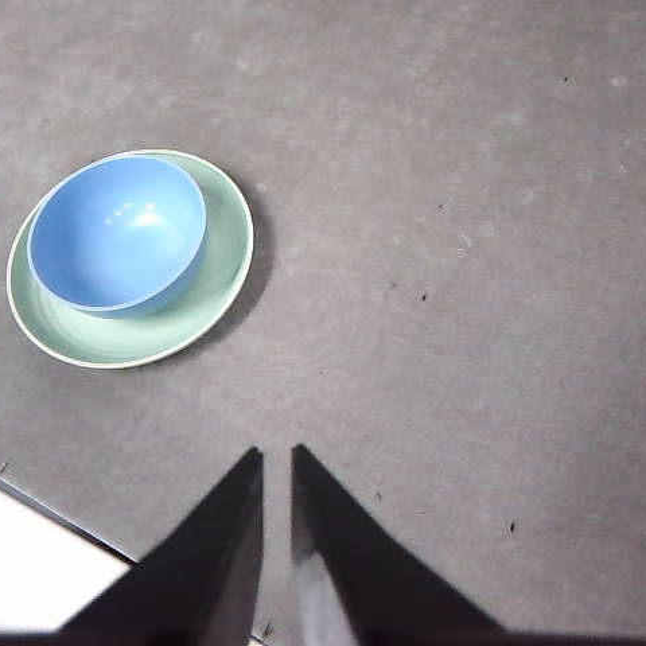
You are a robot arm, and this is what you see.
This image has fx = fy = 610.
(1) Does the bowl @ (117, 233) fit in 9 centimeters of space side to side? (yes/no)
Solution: No.
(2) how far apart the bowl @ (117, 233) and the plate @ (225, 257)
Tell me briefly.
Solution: Around 9 centimeters, point to point.
